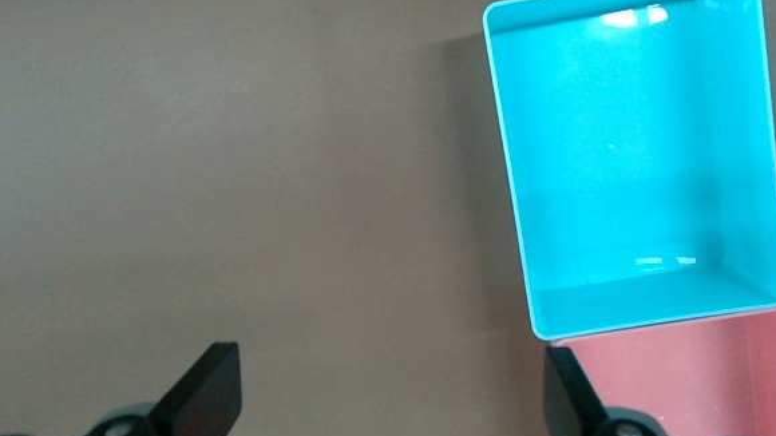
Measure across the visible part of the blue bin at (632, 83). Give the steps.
Physical size ≈ 25.2 cm
Edges: (508, 171), (774, 128)
Apparent size = √((774 − 508)² + (171 − 128)²) = 269 px
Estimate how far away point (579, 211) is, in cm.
57.6
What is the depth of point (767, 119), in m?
0.454
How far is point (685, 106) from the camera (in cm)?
55.3
